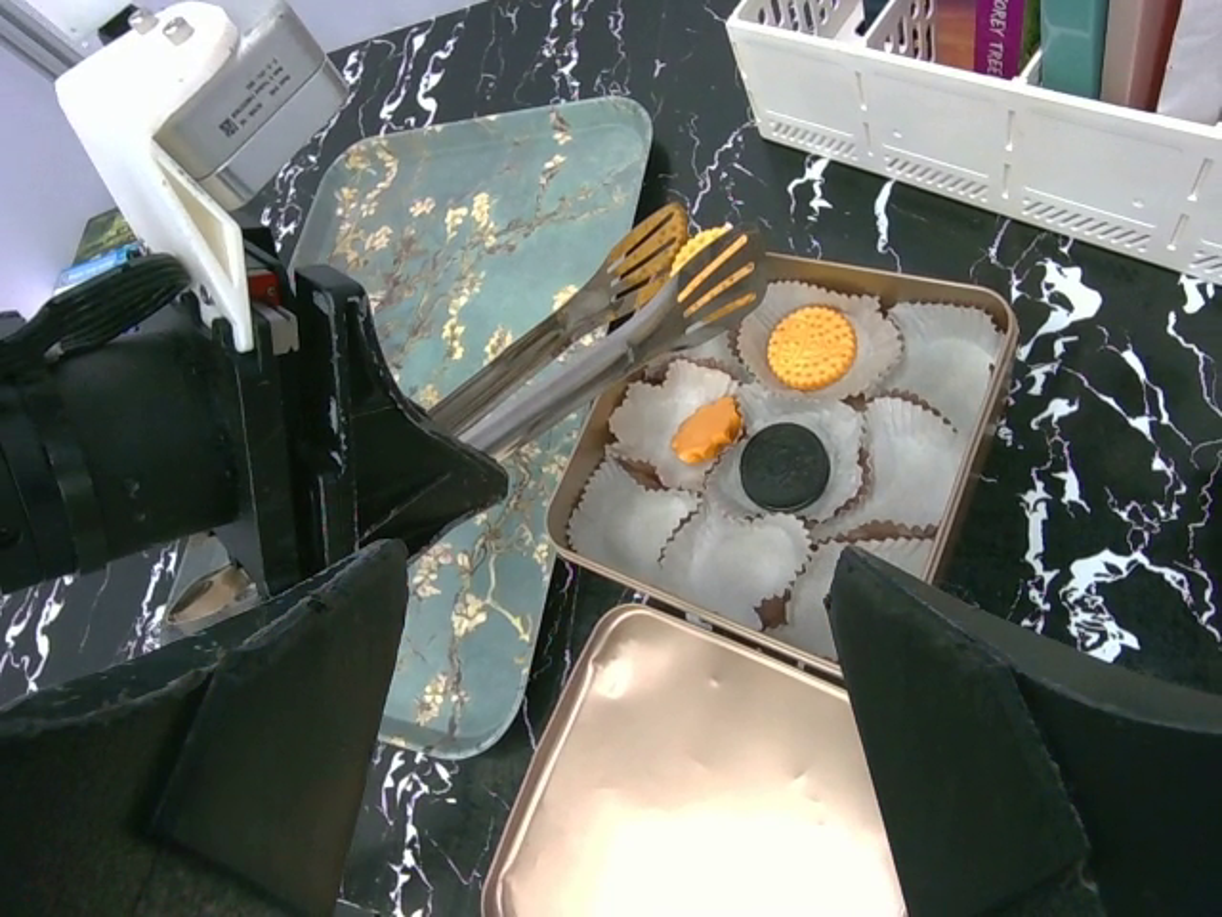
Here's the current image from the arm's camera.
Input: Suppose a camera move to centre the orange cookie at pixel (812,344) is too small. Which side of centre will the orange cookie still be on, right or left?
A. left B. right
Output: B.
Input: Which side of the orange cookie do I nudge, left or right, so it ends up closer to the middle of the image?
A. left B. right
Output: B.
